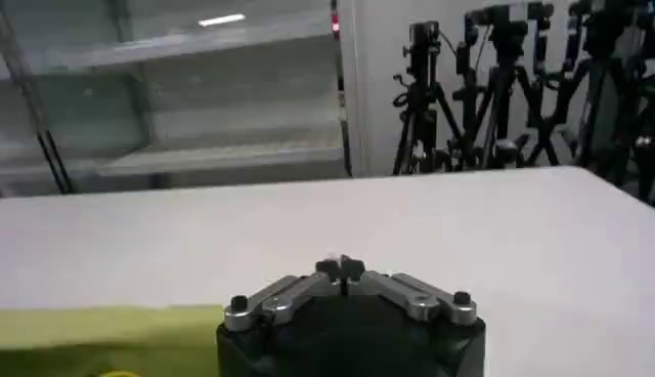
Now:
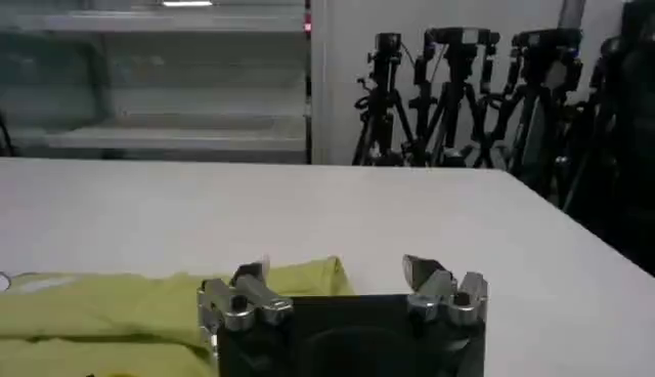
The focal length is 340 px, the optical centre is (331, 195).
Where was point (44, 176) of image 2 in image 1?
[84, 213]
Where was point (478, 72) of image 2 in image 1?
[530, 51]
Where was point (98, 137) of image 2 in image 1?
[142, 163]
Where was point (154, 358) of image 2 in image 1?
out of view
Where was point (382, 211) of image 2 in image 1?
[435, 231]
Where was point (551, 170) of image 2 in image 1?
[630, 154]
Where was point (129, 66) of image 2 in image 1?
[167, 89]
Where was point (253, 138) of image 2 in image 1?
[289, 150]
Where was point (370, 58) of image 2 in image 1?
[406, 52]
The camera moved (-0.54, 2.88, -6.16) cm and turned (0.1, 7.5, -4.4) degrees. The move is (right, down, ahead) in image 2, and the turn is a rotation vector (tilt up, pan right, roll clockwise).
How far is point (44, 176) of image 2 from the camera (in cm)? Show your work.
Match in image 1: (84, 213)
Lens distortion: small
Without the rotation = (84, 213) rotated by (-0.1, -7.5, 4.4) degrees = (8, 193)
Disparity in x = 8 - 44 = -36 px
Pixels from centre = 8 - 331 = -323 px
Depth = (focal length * move right - pixels from centre * move ahead) / disparity = (340 * (-0.54) - (-323) * (-6.16)) / (-36) = (-183.6 - 1989.68) / (-36) = -2173.28 / (-36) = 60.4 cm
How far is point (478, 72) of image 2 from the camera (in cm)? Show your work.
Match in image 1: (530, 51)
Lens distortion: small
Without the rotation = (530, 51) rotated by (-0.1, -7.5, 4.4) degrees = (484, 74)
Disparity in x = 484 - 478 = 6 px, too small to triangulate
Estimated depth ~ 136.5 cm
